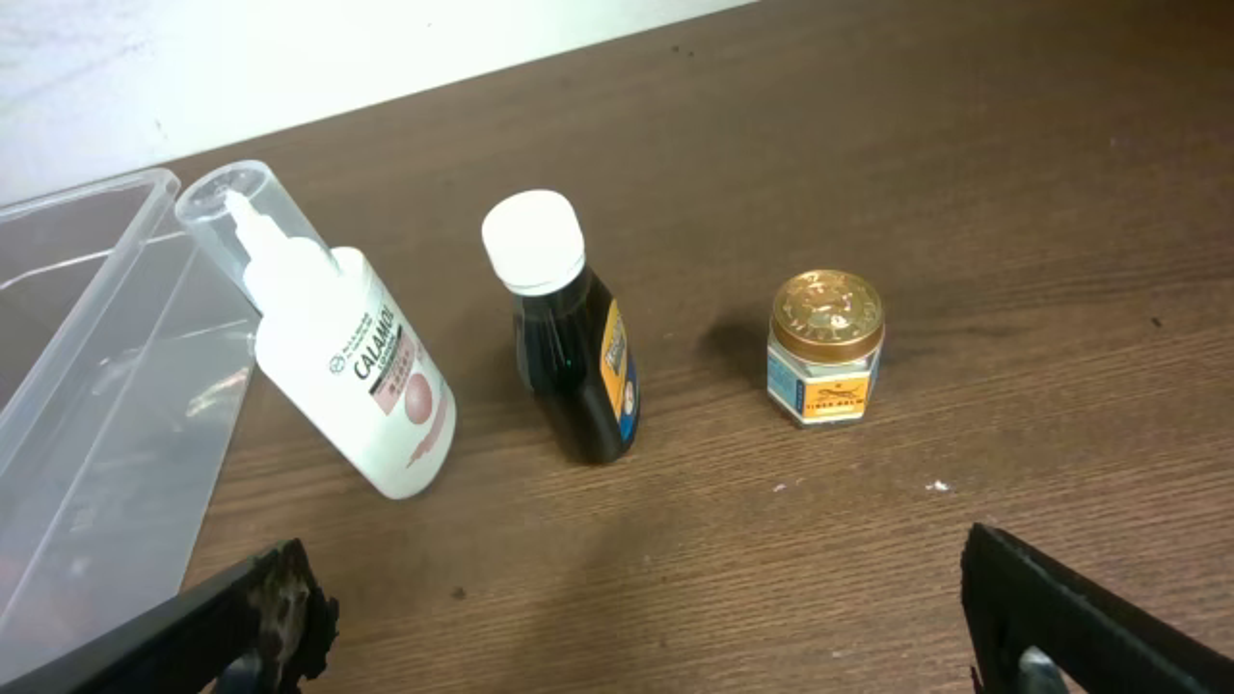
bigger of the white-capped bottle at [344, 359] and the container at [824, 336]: the white-capped bottle
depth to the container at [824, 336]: 21.7cm
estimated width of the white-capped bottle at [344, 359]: 5.0cm
